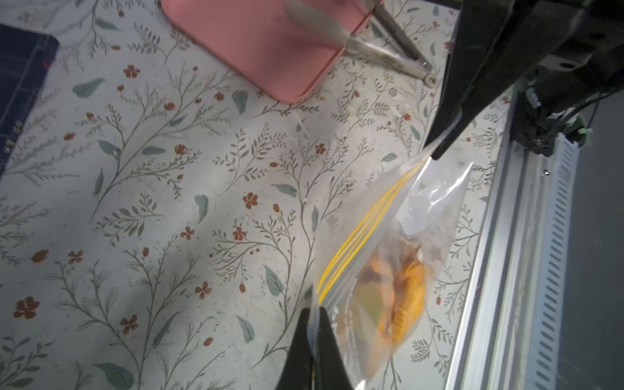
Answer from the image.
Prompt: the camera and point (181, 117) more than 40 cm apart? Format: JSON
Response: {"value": false}

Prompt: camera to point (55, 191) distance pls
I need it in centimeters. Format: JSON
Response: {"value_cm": 20.6}

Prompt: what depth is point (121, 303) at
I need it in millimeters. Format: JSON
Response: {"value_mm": 193}

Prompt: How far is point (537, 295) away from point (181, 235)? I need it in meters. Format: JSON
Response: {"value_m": 0.427}

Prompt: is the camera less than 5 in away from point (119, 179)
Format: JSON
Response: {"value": false}

